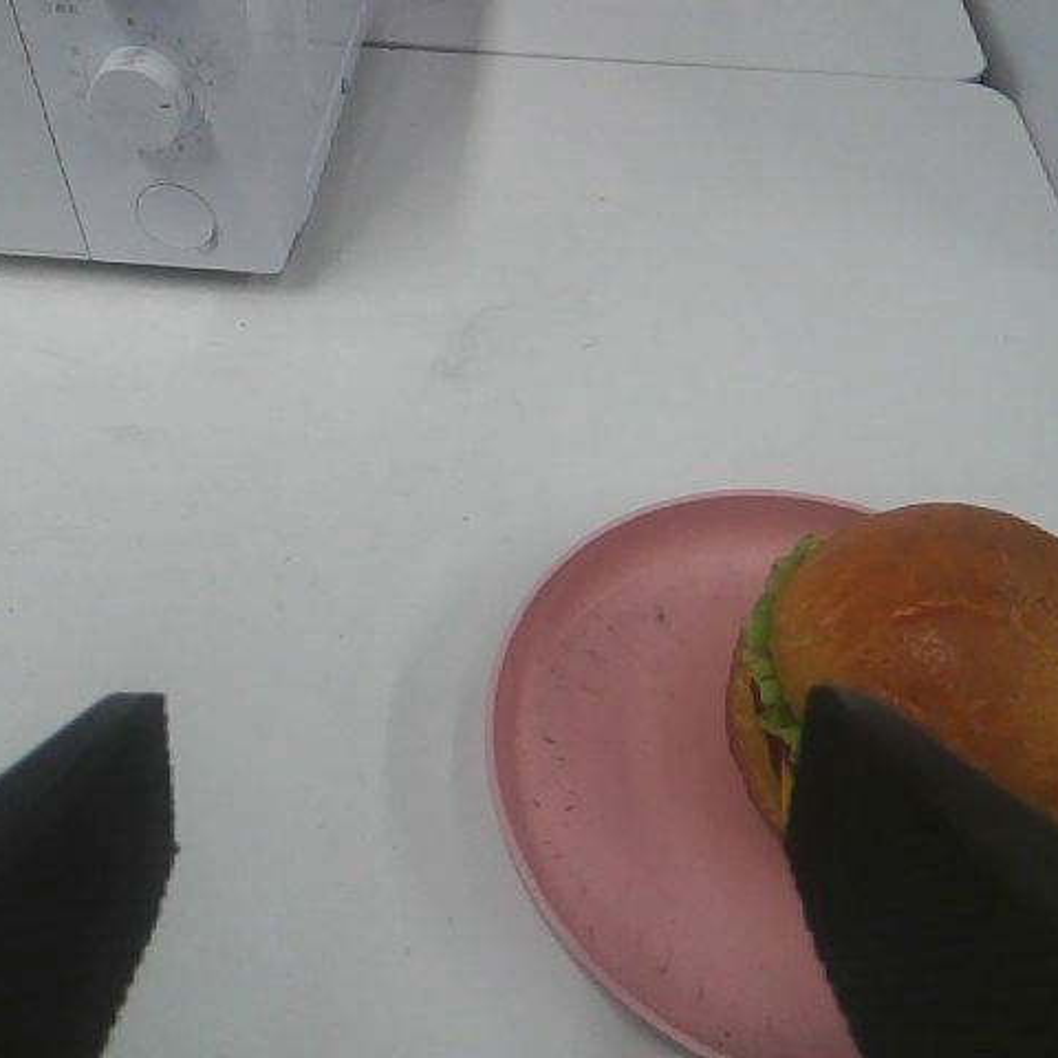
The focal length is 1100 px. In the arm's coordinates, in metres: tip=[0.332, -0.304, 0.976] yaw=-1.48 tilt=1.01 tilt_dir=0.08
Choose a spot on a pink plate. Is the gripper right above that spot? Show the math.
Pink plate: at (622, 750)
Going straight down, the gripper lands: below the picture
Gap right in the picture: about 0.061 m
Gap up in the picture: about 0.109 m
Picture right, in the arm's axes = (cos(yaw), sin(yaw)) = (cos(-1.48), sin(-1.48)) = (0.091, -0.996)
Picture up, in the arm's axes = (-sin(yaw), cos(yaw)) = (0.996, 0.091)
Move = gap right * picture right + gap up * picture up = 0.061 * (0.091, -0.996) + 0.109 * (0.996, 0.091) = (0.114, -0.051) m
New position = tip + move = (0.332, -0.304) + (0.114, -0.051) = (0.446, -0.355) m
Distance to move = sqrt(0.114^2 + (-0.051)^2) = 0.125 m
Lined up (within 0.02 m)? 0.125 >= 0.02, so no
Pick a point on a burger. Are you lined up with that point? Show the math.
Burger: at (946, 651)
Going straight down, the gripper lands: below the picture
Gap right in the picture: about 0.135 m
Gap up in the picture: about 0.098 m
Picture right, in the arm's axes = (cos(yaw), sin(yaw)) = (cos(-1.48), sin(-1.48)) = (0.091, -0.996)
Picture up, in the arm's axes = (-sin(yaw), cos(yaw)) = (0.996, 0.091)
Move = gap right * picture right + gap up * picture up = 0.135 * (0.091, -0.996) + 0.098 * (0.996, 0.091) = (0.110, -0.126) m
New position = tip + move = (0.332, -0.304) + (0.110, -0.126) = (0.442, -0.430) m
Distance to move = sqrt(0.110^2 + (-0.126)^2) = 0.167 m
Lined up (within 0.02 m)? 0.167 >= 0.02, so no
